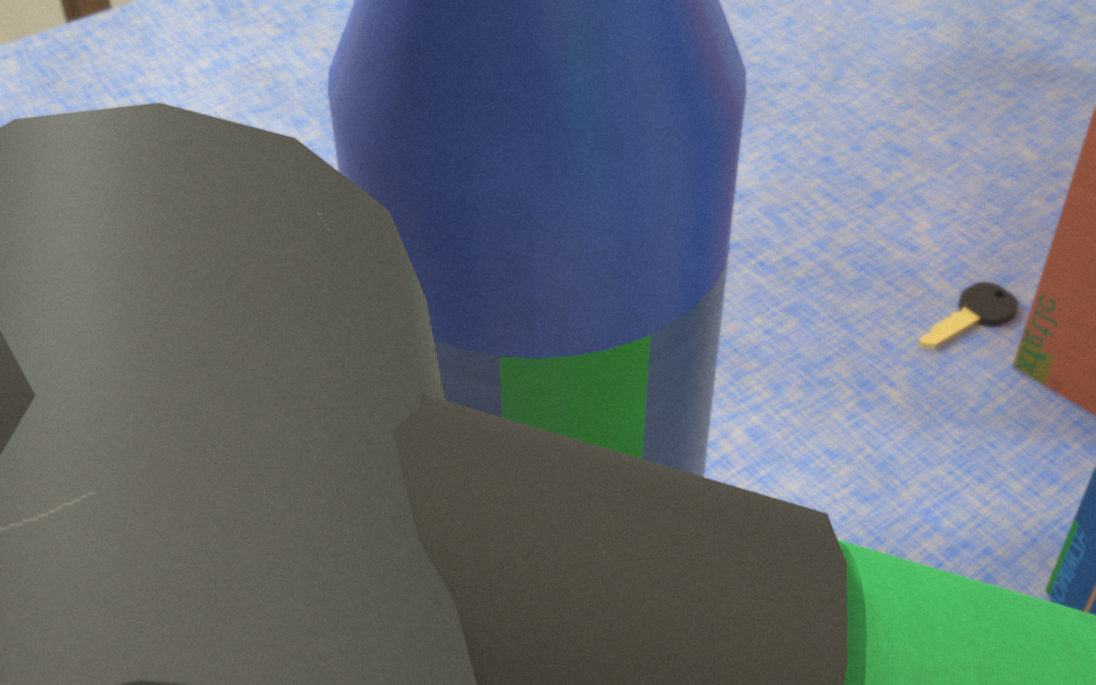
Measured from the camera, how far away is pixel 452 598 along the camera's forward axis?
12.9 centimetres

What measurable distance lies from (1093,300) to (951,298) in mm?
69

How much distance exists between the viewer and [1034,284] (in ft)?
1.609

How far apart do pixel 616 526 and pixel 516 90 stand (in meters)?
0.100

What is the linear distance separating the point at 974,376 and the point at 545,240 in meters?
0.269

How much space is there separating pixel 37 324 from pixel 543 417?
0.458ft

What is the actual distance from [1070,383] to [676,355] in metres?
0.231

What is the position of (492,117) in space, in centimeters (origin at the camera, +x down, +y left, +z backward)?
(-3.6, 0.9, -22.0)

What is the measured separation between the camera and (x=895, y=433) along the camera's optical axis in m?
0.439

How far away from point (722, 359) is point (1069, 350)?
4.32 inches

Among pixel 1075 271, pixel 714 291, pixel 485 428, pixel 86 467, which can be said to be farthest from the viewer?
pixel 1075 271

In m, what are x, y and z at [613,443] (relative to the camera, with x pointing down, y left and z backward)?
(0.020, -0.013, -0.269)

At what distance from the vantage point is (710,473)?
427mm

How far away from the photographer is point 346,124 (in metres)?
0.238

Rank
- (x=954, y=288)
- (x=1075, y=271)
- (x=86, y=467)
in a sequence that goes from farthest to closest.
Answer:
(x=954, y=288), (x=1075, y=271), (x=86, y=467)

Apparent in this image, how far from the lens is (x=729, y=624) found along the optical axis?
0.435 ft

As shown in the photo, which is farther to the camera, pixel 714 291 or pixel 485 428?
pixel 714 291

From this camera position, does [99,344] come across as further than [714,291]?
No

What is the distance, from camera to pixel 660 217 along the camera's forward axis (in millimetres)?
235

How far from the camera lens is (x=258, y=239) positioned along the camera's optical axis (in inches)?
5.70

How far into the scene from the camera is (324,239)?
0.152m

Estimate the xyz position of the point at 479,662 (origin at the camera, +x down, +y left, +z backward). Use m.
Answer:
(0.029, 0.006, -0.127)
